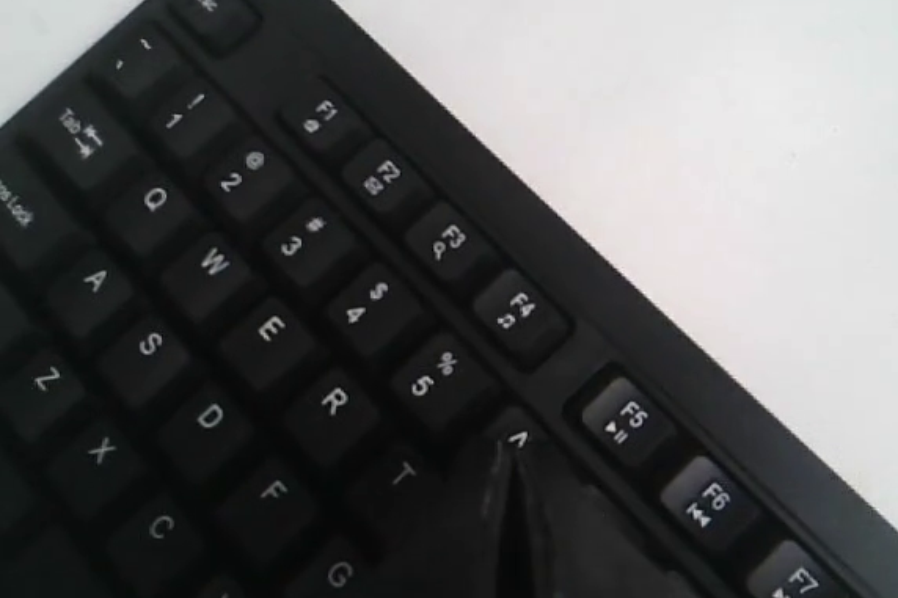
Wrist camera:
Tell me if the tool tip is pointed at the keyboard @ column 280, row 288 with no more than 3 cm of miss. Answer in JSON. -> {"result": false}
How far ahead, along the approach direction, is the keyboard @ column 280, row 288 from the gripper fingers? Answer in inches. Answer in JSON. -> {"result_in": 1.6}
